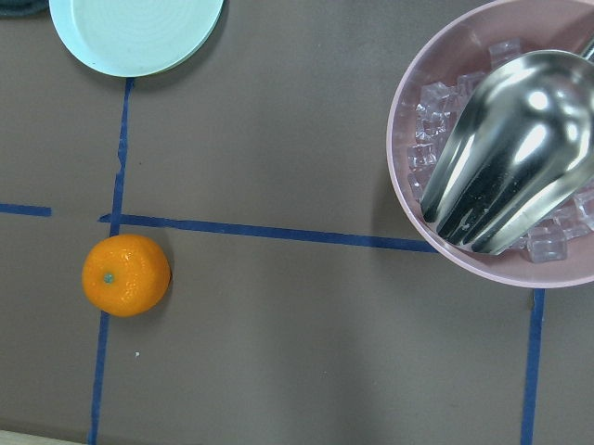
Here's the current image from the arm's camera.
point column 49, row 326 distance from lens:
44cm
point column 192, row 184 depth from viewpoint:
42cm
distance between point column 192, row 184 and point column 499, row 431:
36cm
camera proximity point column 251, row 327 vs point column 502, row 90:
point column 502, row 90
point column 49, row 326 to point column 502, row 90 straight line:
47cm
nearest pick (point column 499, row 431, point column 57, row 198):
point column 499, row 431
